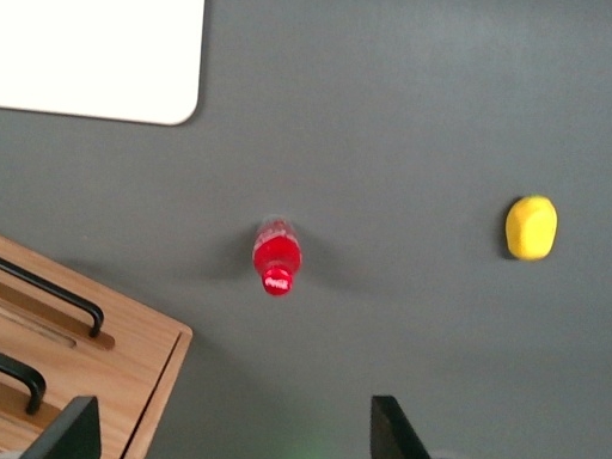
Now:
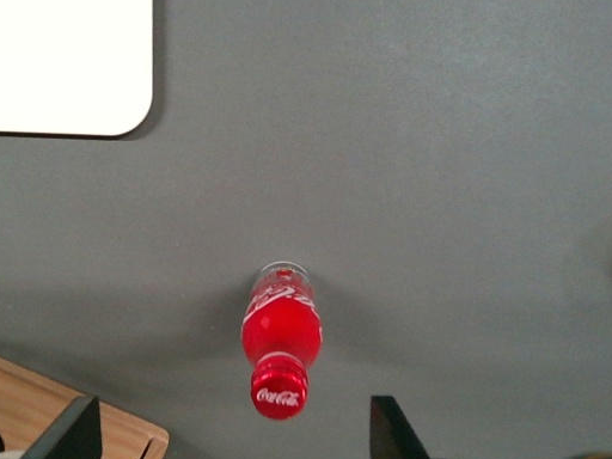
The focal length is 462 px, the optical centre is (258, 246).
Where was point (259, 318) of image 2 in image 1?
[265, 246]
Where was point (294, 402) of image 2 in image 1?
[285, 286]
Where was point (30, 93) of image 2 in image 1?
[111, 90]
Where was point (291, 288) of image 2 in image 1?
[284, 230]
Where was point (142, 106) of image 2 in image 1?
[190, 105]
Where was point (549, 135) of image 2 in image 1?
[457, 142]
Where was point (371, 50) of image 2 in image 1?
[345, 78]
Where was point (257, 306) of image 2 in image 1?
[263, 239]
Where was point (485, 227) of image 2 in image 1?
[413, 201]
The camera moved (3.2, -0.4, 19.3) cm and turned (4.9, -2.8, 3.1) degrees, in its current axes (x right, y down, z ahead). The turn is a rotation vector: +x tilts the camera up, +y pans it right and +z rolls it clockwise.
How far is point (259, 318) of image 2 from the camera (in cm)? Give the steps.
Same point in image 1: (265, 246)
Lens distortion: small
With the camera's turn undone = (265, 246) rotated by (-4.9, 2.8, -3.1) degrees = (289, 285)
Shift in y = 285 − 318 = -33 px
Pixels from centre = 285 − 246 = 39 px
Depth = (focal length × move down − pixels from centre × move ahead) ÷ shift = (462 × (-0.4) − 39 × 19.3) ÷ (-33) = (-184.8 − 752.7) ÷ (-33) = -937.5 ÷ (-33) = 28.4 cm
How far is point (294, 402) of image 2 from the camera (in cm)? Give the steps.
Same point in image 1: (285, 286)
Lens distortion: small
With the camera's turn undone = (285, 286) rotated by (-4.9, 2.8, -3.1) degrees = (311, 324)
Shift in y = 324 − 402 = -78 px
Pixels from centre = 324 − 246 = 78 px
Depth = (focal length × move down − pixels from centre × move ahead) ÷ shift = (462 × (-0.4) − 78 × 19.3) ÷ (-78) = (-184.8 − 1505.4) ÷ (-78) = -1690.2 ÷ (-78) = 21.7 cm
